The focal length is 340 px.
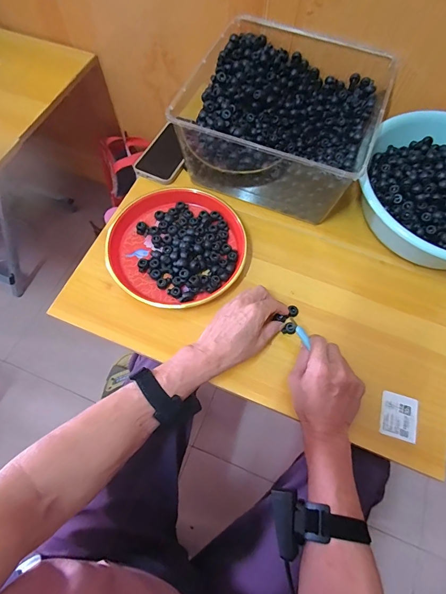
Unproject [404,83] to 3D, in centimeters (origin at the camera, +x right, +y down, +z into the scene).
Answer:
(29.5, -34.8, 55.0)

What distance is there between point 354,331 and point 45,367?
867mm

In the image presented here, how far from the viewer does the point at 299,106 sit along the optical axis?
1.958ft

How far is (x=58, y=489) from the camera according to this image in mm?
319

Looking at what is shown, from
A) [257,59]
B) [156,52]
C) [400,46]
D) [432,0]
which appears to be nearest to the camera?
[432,0]

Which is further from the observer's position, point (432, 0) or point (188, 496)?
point (188, 496)

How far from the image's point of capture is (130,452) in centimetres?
37.2

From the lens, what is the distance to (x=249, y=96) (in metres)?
0.57

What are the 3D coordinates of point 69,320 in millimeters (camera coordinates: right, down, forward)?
(-233, 35, 513)

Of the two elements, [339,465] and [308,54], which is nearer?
[339,465]

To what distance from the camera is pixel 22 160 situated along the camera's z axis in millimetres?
860

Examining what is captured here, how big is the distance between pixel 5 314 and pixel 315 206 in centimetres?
94.0

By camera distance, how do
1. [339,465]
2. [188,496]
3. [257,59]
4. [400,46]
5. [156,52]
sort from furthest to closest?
[188,496]
[156,52]
[257,59]
[400,46]
[339,465]

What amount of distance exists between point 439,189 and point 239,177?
29.9cm

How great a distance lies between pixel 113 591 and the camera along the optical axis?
0.32 m

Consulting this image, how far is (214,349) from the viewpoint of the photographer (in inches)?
16.60

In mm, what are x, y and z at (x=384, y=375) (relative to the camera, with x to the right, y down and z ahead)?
(241, 117, 504)

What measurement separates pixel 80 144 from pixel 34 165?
147mm

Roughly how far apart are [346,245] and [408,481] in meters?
0.67

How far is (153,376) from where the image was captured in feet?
1.31

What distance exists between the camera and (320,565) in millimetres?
338

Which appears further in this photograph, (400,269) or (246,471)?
(246,471)

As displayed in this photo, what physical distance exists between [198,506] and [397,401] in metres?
0.59
